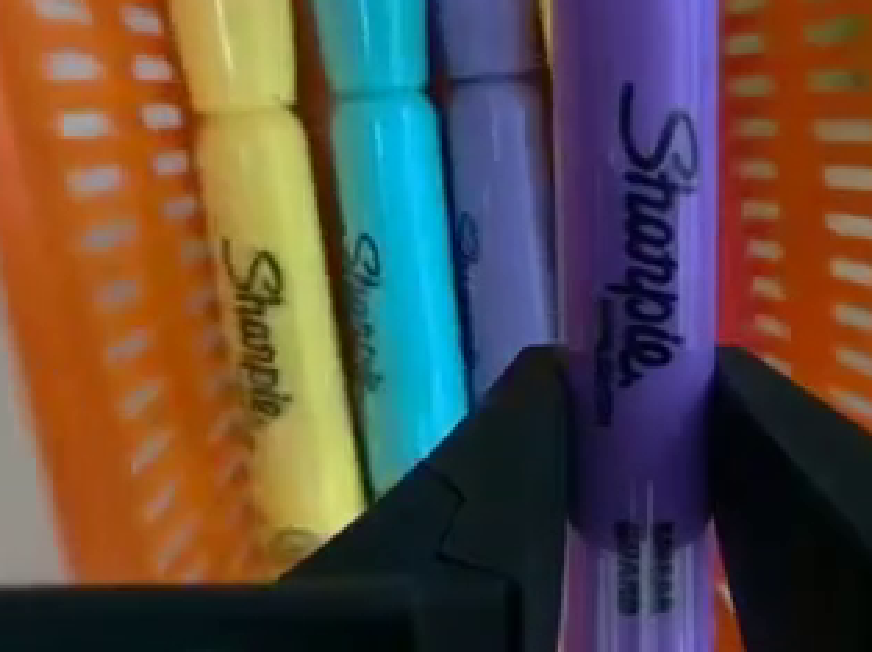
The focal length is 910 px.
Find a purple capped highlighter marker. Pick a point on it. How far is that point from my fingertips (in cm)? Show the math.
Where the fingertips would meet: at (651, 394), depth ≈ 10.9 cm
Purple capped highlighter marker: at (631, 165), depth ≈ 8.6 cm
Forward = object depth - fingertip depth = 8.6 - 10.9 = -2.3 cm
Right of the fingertips ≈ -0.4 cm
Down from the fingertips ≈ -2.6 cm
Straight-line distance = √(forward² + right² + down²) = √((-2.3)² + (-0.4)² + (-2.6)²) = 3.5 cm
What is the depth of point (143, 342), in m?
0.12
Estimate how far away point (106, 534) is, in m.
0.10
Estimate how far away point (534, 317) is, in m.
0.14
